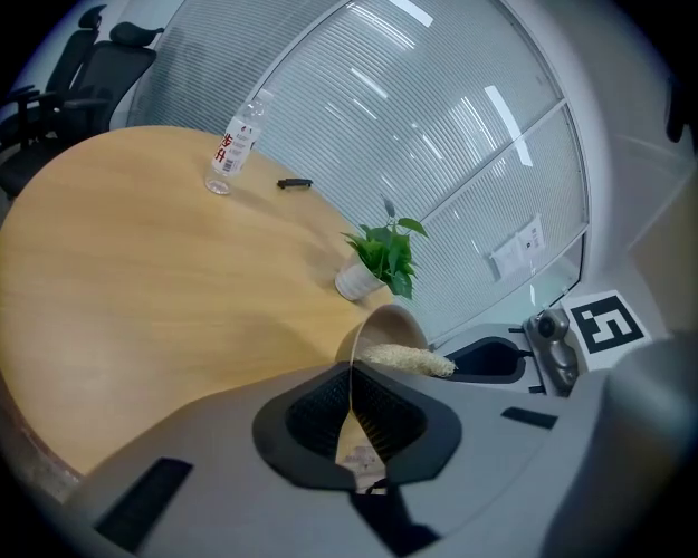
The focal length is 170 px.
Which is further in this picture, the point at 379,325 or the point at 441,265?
the point at 441,265

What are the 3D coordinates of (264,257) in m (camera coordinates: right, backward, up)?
(-0.157, -0.291, 0.040)

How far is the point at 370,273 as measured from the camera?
12.75 inches

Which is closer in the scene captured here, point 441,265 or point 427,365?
point 427,365

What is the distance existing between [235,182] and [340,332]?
0.453 meters

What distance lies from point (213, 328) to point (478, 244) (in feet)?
4.119

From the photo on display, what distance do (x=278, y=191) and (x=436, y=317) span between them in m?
1.358

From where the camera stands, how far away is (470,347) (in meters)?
0.130

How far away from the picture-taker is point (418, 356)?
4.43 inches

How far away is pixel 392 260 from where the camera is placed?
0.914 ft

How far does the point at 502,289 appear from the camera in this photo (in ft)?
3.477

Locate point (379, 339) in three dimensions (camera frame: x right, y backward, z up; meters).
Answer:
(0.029, -0.158, -0.060)

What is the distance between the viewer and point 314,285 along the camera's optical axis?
0.341 meters

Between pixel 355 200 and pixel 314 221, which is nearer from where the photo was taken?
pixel 314 221

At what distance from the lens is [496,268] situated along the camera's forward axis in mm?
968

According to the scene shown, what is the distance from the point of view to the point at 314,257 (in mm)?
403

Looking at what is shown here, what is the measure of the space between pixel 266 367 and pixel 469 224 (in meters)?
1.135
